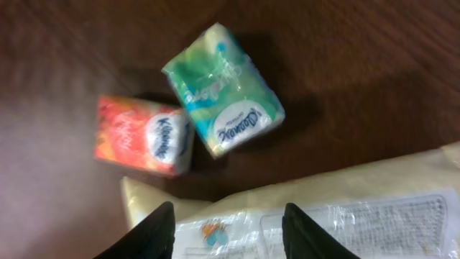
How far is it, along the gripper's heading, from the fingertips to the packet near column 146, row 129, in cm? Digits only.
7.7
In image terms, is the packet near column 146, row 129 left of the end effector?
Yep
